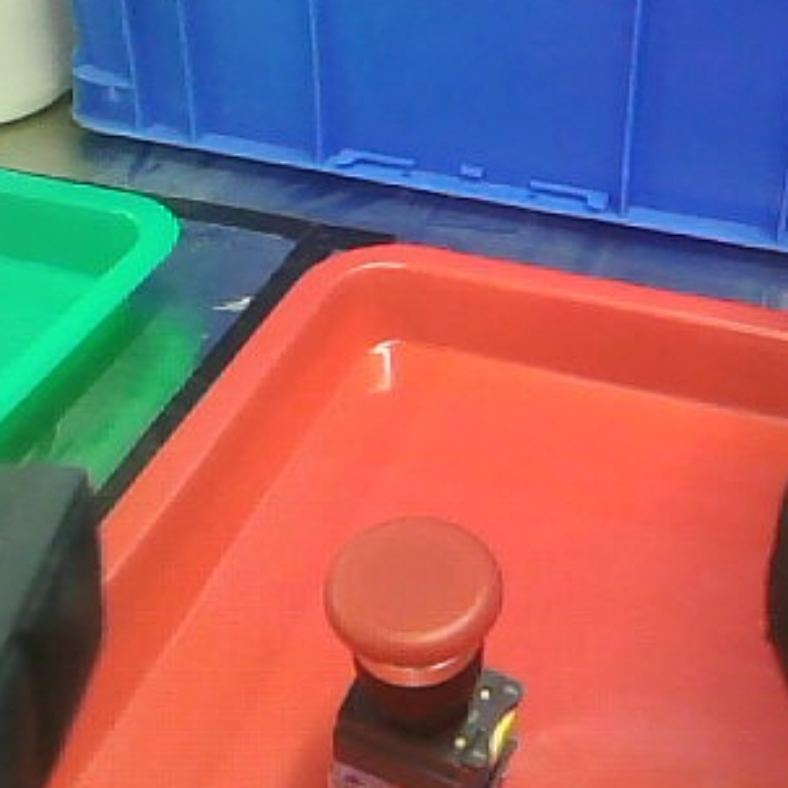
<question>x, y, z in mm of the red button relative to the camera (x right, y down, z forward)?</question>
<answer>(-6, 80, 272)</answer>
